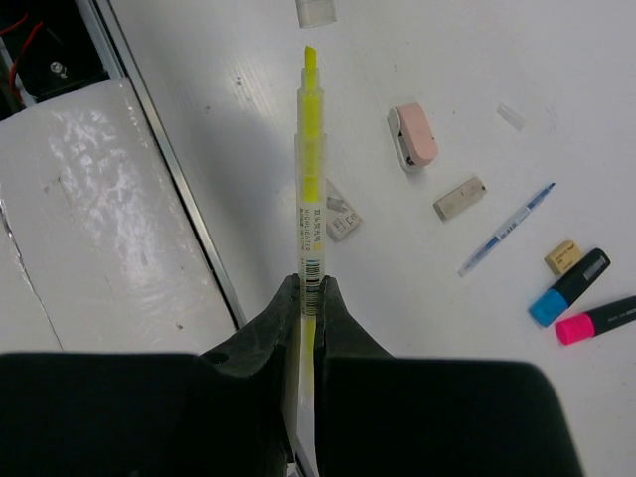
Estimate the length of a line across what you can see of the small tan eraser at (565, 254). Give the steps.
True size ≈ 3.8 cm
Edge pixels: (550, 268), (577, 245)
Size in pixels = √((577 - 550)² + (268 - 245)²) = 35 px
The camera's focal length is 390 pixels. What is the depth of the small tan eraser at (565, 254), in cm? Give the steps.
Distance = focal length · true size / size in pixels = 390 · 3.8 / 35 = 42.3 cm
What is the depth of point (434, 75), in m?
0.408
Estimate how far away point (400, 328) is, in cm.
39.1
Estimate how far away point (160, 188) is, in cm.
35.8
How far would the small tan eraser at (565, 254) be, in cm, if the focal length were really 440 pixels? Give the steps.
Distance = focal length · true size / size in pixels = 440 · 3.8 / 35 = 47.8 cm
